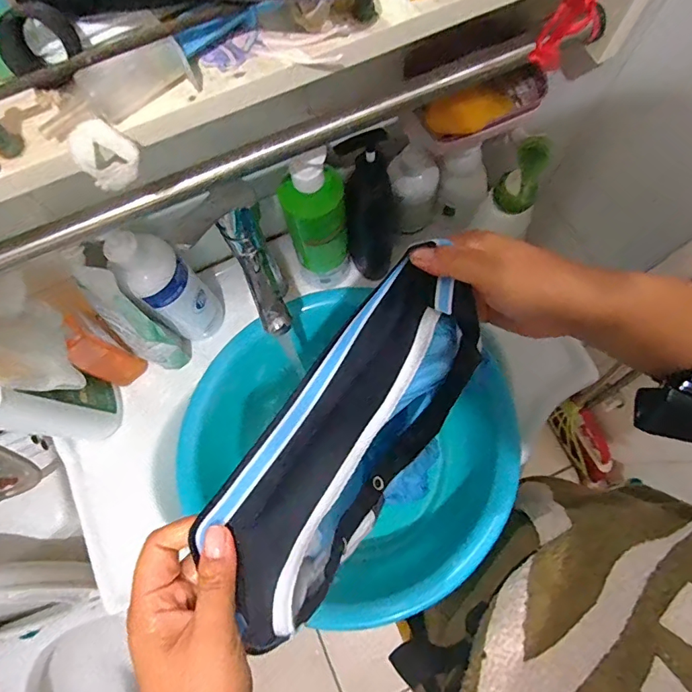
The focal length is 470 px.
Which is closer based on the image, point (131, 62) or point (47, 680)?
point (131, 62)

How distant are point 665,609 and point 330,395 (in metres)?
0.23

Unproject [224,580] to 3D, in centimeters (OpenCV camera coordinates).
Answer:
(-6.8, 13.1, 26.0)

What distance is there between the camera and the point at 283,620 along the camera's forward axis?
25.9cm

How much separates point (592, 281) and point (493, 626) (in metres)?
0.26

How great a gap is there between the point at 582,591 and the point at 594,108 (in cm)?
38.7

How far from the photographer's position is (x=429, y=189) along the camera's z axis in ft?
1.71

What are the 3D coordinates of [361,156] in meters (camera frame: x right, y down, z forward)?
(0.014, -0.177, 0.437)

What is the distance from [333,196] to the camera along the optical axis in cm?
45.9

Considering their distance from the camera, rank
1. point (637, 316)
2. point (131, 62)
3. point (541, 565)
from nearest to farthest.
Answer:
point (131, 62), point (637, 316), point (541, 565)

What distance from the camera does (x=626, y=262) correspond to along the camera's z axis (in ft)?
1.49

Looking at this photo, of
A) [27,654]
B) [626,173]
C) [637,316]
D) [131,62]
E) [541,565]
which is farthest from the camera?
[27,654]

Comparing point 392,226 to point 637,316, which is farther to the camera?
point 392,226

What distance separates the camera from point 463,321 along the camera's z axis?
32.1cm

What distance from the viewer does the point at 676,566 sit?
0.900 feet

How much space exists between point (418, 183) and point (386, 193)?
4.0 centimetres

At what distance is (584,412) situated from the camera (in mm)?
1271

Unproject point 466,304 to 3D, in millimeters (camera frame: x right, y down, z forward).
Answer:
(82, -28, 317)

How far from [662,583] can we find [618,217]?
1.040ft

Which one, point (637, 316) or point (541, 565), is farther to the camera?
point (541, 565)

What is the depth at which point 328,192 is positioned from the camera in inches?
17.89

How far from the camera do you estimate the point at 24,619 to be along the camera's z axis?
3.089 feet

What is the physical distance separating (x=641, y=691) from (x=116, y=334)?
0.54 m
